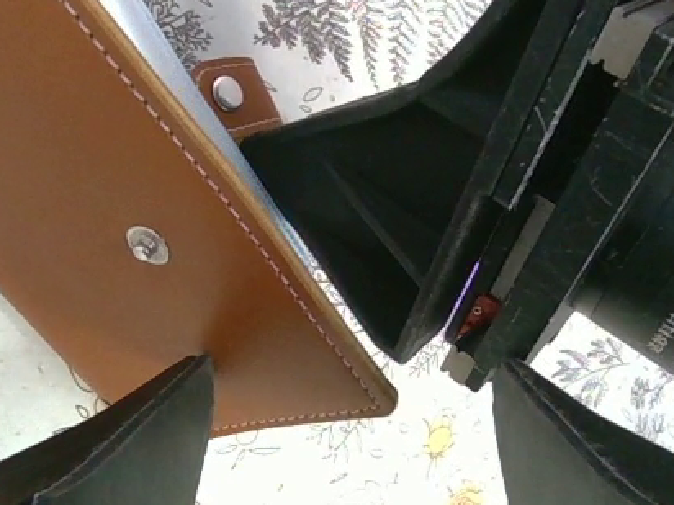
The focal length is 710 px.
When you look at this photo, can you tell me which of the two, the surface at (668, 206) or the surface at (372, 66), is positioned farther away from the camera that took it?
The surface at (372, 66) is deeper.
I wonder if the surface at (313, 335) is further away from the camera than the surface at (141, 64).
yep
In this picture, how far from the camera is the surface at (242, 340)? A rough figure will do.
The camera is 14 cm from the surface at (242, 340).
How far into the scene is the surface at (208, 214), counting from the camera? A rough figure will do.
It's roughly 13 cm from the lens.
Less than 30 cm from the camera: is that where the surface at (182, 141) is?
yep
